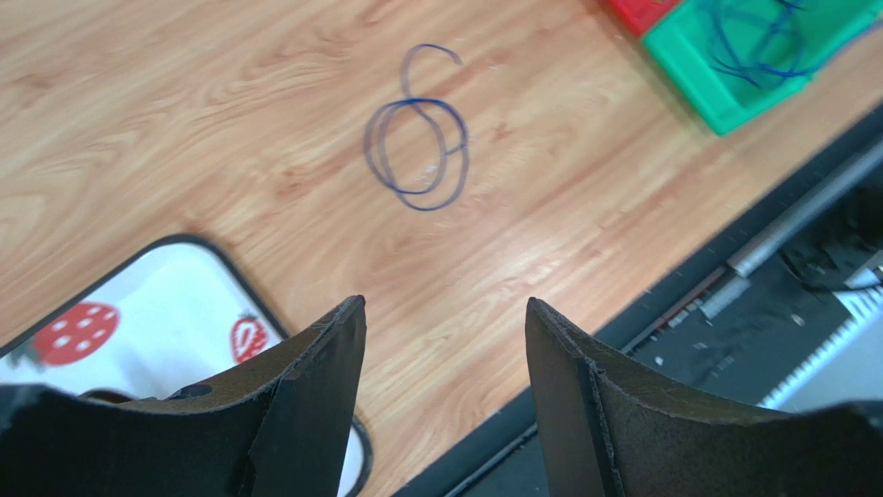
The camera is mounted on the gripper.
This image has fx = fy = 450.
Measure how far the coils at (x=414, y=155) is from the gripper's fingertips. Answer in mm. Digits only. 283
